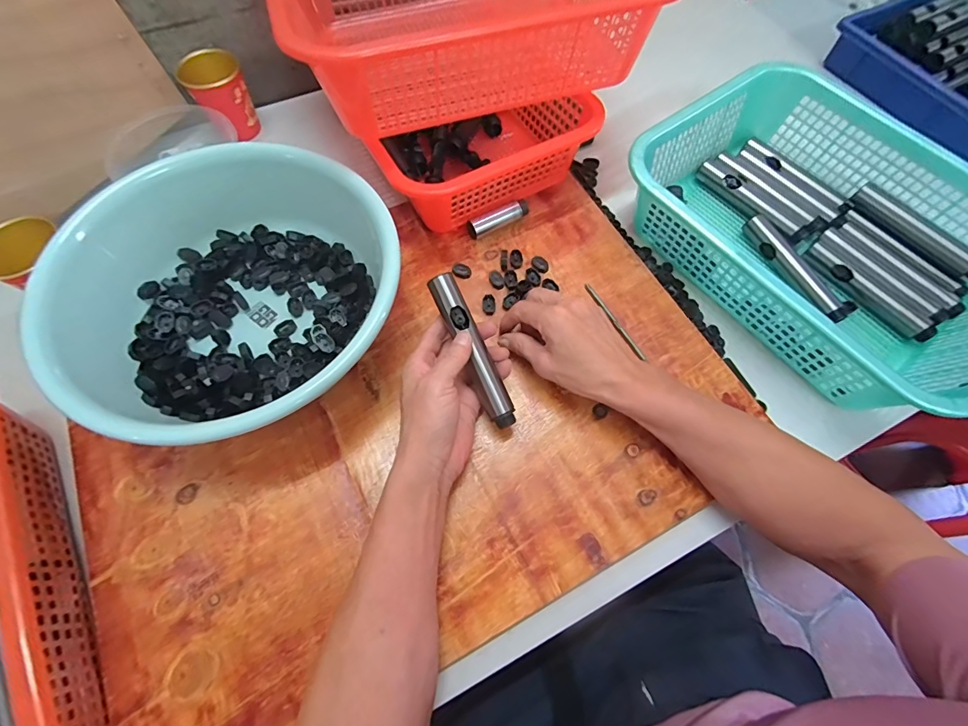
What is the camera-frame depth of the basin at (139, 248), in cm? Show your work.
Opposite edges: (24, 292), (397, 292)
True span across the line of sight ≈ 35.7 cm
Span in pixels = 397 - 24 = 373 px
Focal length ≈ 430 px
Depth = focal length × true span / span in pixels = 430 × 35.7 / 373 = 41.2 cm
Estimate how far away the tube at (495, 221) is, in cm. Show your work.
Opposite edges: (468, 232), (528, 205)
True span across the line of sight ≈ 7.8 cm
Span in pixels = √((528 - 468)² + (232 - 205)²) = 66 px
Depth = focal length × true span / span in pixels = 430 × 7.8 / 66 = 50.8 cm
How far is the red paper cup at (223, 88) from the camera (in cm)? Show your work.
Opposite edges: (191, 52), (258, 135)
True span across the line of sight ≈ 13.7 cm
Span in pixels = √((258 - 191)² + (135 - 52)²) = 107 px
Depth = focal length × true span / span in pixels = 430 × 13.7 / 107 = 55.1 cm
